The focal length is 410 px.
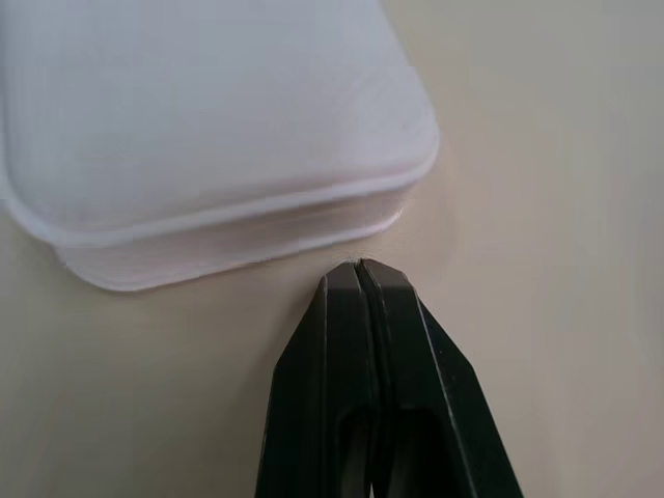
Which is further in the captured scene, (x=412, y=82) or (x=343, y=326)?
(x=412, y=82)

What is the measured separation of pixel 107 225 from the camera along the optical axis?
0.070 meters

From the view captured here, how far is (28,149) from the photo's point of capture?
0.071m

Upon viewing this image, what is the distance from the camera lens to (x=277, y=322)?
0.304ft

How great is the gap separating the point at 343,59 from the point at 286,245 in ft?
0.143

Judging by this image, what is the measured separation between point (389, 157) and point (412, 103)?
1.6cm

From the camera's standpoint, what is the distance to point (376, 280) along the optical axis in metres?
0.074

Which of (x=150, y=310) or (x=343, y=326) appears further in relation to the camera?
(x=150, y=310)

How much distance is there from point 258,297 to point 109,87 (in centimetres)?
5.3

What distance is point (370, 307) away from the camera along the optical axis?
0.229 feet

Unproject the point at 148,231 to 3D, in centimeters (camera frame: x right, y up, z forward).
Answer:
(-3.1, 0.3, 7.2)

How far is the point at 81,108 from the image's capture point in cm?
7.6

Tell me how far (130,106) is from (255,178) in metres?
0.029

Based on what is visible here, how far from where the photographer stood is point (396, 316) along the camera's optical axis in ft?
0.221

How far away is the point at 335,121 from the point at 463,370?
53 mm

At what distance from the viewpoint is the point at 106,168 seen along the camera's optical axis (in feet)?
0.236

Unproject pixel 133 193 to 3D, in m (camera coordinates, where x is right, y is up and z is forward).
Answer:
(-0.034, 0.010, 0.071)

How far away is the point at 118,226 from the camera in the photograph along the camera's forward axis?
70 millimetres

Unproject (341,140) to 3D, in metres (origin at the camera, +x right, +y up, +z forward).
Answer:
(0.003, 0.022, 0.082)

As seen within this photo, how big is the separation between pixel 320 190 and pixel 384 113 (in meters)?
0.023

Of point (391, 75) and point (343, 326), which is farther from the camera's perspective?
point (391, 75)
